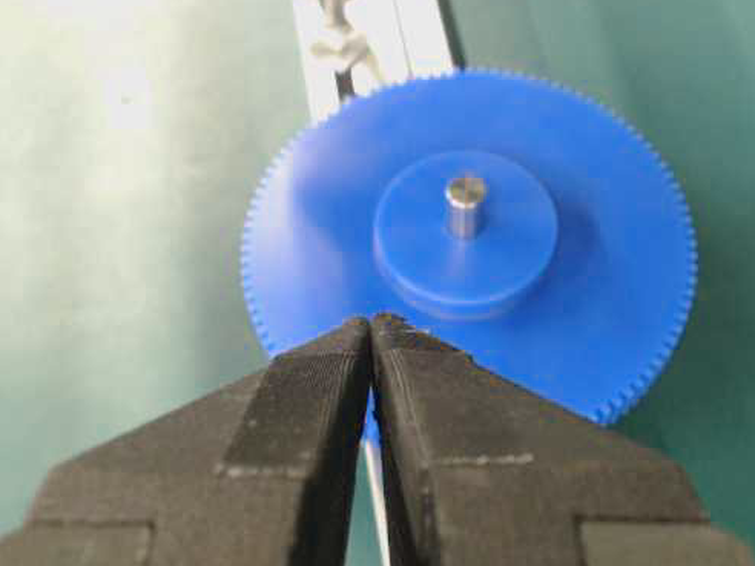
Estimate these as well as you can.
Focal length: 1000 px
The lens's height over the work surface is 337 mm.
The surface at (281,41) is 0 mm above the work surface.
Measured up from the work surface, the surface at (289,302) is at 52 mm.
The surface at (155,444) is 266 mm above the work surface.
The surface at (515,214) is 63 mm above the work surface.
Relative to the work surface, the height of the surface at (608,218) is 52 mm.
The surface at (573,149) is 52 mm above the work surface.
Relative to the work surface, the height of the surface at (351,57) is 29 mm.
